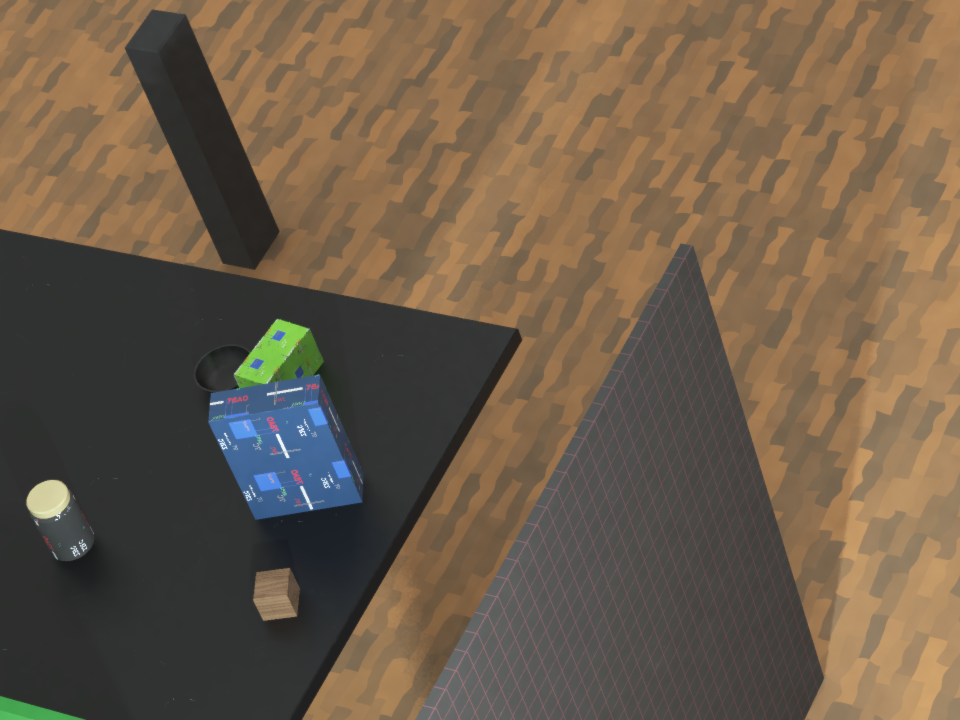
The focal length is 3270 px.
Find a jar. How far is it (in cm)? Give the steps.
Location: (60, 520)
Opposite edges: (40, 484), (79, 556)
Apparent size = √((79 - 40)² + (556 - 484)²) = 82 px
Real size ≈ 12.6 cm
Depth = focal length × real size / apparent size = 3270 × 12.6 / 82 = 502.5 cm
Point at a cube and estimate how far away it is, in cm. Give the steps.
Location: (276, 594)
Opposite edges: (273, 570), (279, 618)
Apparent size = √((279 - 273)² + (618 - 570)²) = 48 px
Real size ≈ 7.1 cm
Depth = focal length × real size / apparent size = 3270 × 7.1 / 48 = 483.7 cm
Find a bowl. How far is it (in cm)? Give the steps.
Location: (220, 368)
Opposite edges: (211, 392), (228, 345)
Apparent size = √((228 - 211)² + (392 - 345)²) = 50 px
Real size ≈ 8.0 cm
Depth = focal length × real size / apparent size = 3270 × 8.0 / 50 = 523.2 cm
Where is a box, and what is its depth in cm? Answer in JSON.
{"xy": [280, 356], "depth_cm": 496.3}
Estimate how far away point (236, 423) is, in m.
4.70
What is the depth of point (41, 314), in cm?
528.0
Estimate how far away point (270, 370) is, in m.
4.95
